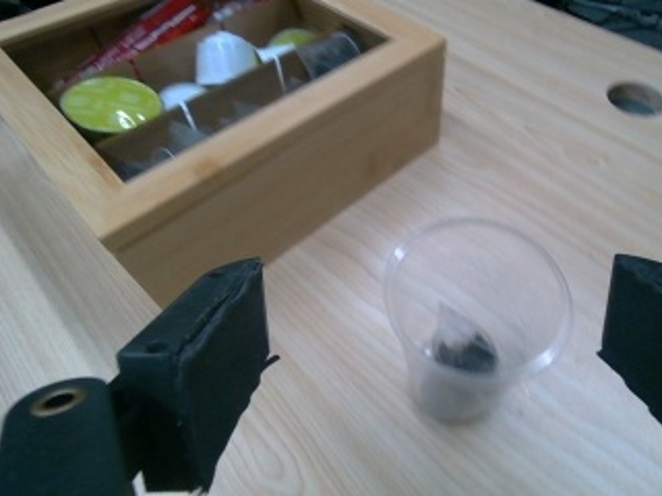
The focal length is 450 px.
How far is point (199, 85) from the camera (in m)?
0.31
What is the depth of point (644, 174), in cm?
33.6
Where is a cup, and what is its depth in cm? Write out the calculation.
Position in the image: (226, 58)
Opposite edges: (197, 57), (257, 57)
Span in pixels = 257 - 197 = 60 px
True span ≈ 4.1 cm
Depth = focal length · true span / span in pixels = 450 · 4.1 / 60 = 30.7 cm
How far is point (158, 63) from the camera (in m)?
0.31
